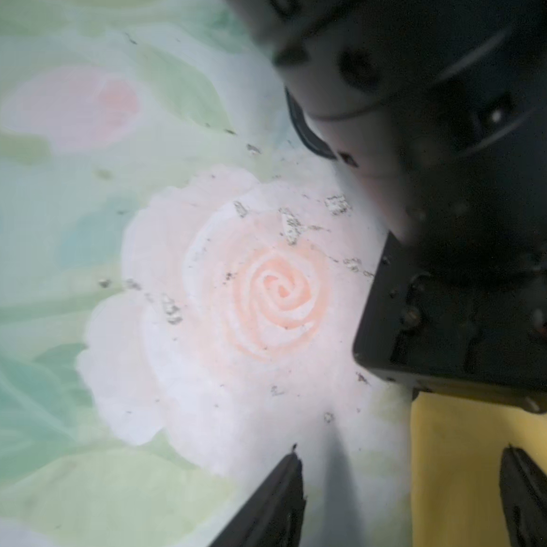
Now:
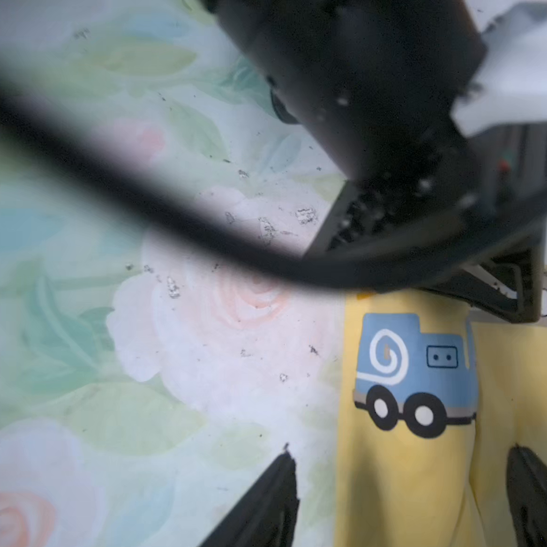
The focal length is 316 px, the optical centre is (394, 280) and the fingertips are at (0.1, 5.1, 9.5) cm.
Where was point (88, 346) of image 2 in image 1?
[53, 402]
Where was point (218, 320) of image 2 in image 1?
[238, 350]
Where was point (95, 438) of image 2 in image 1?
[76, 535]
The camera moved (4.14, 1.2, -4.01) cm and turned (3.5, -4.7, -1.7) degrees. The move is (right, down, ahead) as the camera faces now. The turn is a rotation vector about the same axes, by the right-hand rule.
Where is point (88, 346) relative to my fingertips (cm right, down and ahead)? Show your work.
Match in image 1: (53, 402)
Lens distortion: small
Corrected for the turn = (53, 402) rotated by (-3.5, 4.7, 1.7) degrees = (94, 405)
Parallax in y = 405 - 346 = 59 px
Pixels from centre = 405 - 280 = 125 px
Depth = (focal length * move down - pixels from centre * move ahead) / parallax = (316 * 1.2 - 125 * (-4.01)) / 59 = (379.2 - (-501.25)) / 59 = 880.45 / 59 = 14.9 cm
Right of the camera ~ -14.5 cm
Down from the camera ~ 2.9 cm
From the fingertips = (right, down, depth) - fingertips = (-14.5, 2.9, 14.9) - (0.1, 5.1, 9.5) = (-14.6, -2.2, 5.4) cm
Between the fingers? no
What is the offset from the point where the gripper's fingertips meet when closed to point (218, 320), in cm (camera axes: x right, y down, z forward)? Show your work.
Match in image 1: (238, 350)
Lens distortion: small
Corrected for the turn = (238, 350) rotated by (-3.5, 4.7, 1.7) degrees = (265, 363)
Parallax in x = 265 - 218 = 47 px
Pixels from centre = 265 - 394 = -129 px
Depth = (focal length * move right - pixels from centre * move ahead) / parallax = (316 * 4.14 - (-129) * (-4.01)) / 47 = (1308.24 - 517.29) / 47 = 790.95 / 47 = 16.8 cm
Right of the camera = (x - centre x) * depth / focal length = (218 - 394) * 16.8 / 316 = -9.4 cm
Down from the camera = (y - centre y) * depth / focal length = (320 - 280) * 16.8 / 316 = 2.1 cm
From the fingertips = (right, down, depth) - fingertips = (-9.4, 2.1, 16.8) - (0.1, 5.1, 9.5) = (-9.5, -3.0, 7.3) cm
Between the fingers? no
